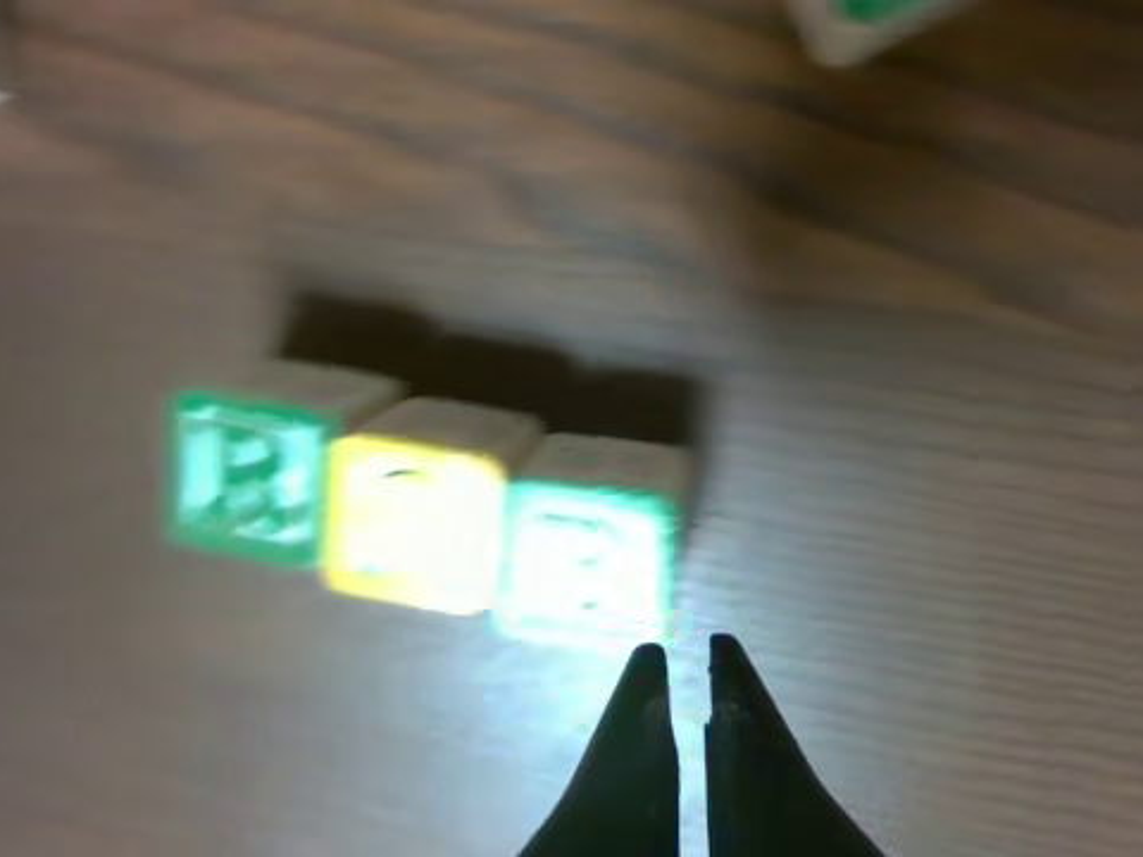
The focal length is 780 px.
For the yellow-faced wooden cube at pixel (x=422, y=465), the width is 3.1 cm.
